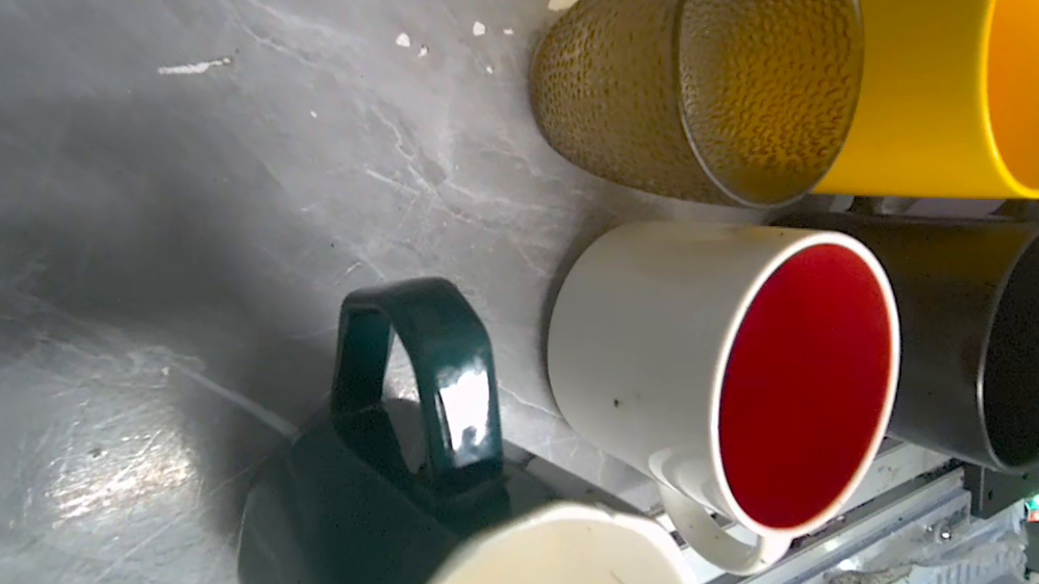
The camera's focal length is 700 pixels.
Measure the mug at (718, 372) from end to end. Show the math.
True size ≈ 9.1 cm
Edges: (628, 462), (854, 239)
Apparent size = √((854 − 628)² + (462 − 239)²) = 317 px
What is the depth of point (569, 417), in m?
0.25
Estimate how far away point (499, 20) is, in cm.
22.8
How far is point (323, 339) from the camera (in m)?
0.21
